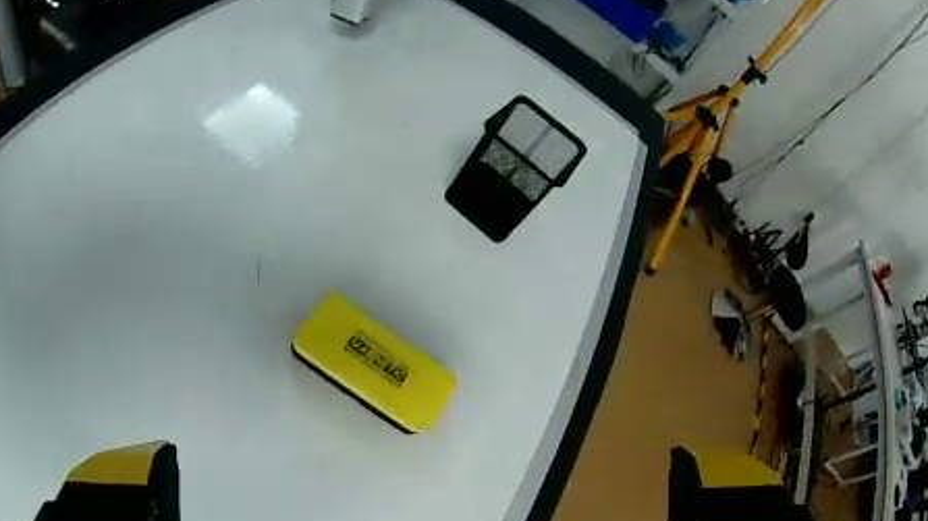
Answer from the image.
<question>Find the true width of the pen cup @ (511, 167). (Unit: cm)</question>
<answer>7.1 cm</answer>
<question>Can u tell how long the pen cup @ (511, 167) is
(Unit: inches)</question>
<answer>4.8 in</answer>
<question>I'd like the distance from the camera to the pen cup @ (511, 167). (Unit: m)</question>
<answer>0.341 m</answer>
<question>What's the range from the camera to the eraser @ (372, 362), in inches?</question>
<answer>11.0 in</answer>
